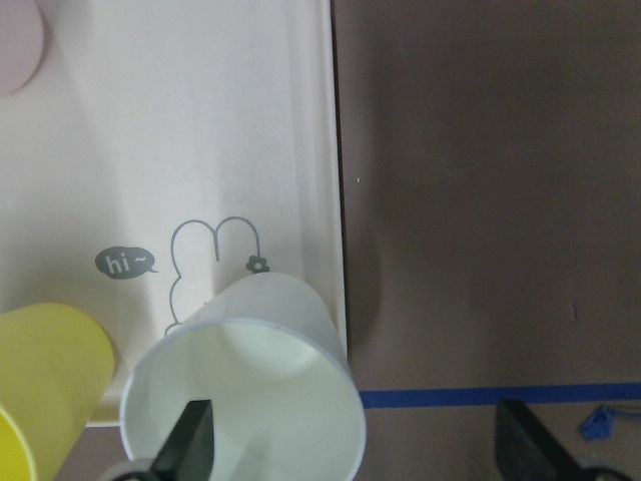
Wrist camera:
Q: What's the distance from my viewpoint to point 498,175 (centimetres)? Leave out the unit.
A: 21.1
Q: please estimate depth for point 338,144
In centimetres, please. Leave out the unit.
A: 20.9
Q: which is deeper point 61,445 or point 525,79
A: point 525,79
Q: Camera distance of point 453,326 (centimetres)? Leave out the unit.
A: 22.8
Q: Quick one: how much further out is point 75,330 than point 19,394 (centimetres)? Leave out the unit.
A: 5.2
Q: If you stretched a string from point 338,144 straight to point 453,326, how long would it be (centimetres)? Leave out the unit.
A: 10.4
